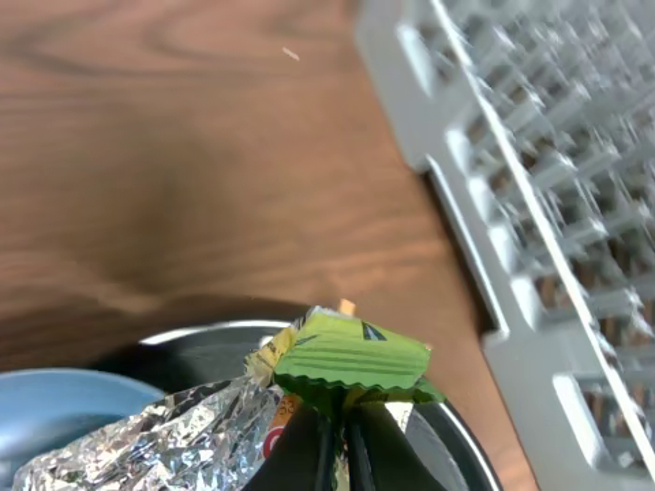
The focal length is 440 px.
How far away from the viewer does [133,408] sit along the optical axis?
0.233 metres

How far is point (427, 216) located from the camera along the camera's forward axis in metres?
0.377

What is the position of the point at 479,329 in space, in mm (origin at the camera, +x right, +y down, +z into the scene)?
(124, 69, 357)

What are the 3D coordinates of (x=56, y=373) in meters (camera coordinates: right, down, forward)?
(-0.126, 0.059, 0.209)

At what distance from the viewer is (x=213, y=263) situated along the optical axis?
31.4cm

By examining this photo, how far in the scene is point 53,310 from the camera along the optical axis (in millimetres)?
277

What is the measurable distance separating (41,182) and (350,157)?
22.4 centimetres

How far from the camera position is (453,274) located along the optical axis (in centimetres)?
36.7

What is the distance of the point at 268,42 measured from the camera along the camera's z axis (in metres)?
0.386

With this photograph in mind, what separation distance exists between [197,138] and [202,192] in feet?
0.148

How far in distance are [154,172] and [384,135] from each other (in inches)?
7.58

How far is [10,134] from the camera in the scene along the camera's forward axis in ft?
0.991

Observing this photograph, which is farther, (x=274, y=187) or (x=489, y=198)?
(x=274, y=187)

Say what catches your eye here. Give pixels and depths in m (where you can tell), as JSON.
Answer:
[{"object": "dishwasher rack", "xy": [612, 205], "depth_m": 0.425}, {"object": "snack wrapper", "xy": [352, 358]}]

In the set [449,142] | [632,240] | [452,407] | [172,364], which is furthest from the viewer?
[632,240]

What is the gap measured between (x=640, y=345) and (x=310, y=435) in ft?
1.444

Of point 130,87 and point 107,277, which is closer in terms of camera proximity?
point 107,277

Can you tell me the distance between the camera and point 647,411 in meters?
0.373
